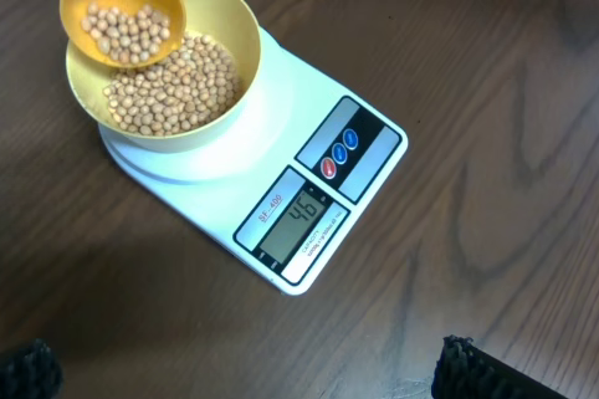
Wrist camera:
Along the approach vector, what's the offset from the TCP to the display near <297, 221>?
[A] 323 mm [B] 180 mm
B
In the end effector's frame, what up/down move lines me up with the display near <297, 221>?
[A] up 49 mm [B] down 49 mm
B
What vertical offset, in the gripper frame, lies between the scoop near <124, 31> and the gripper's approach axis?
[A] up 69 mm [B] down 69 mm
A
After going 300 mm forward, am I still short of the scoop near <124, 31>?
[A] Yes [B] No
B
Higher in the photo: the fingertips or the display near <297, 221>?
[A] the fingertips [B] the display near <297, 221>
B
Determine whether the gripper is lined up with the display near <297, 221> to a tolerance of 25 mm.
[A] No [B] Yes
A
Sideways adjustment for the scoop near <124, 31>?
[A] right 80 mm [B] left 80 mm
B
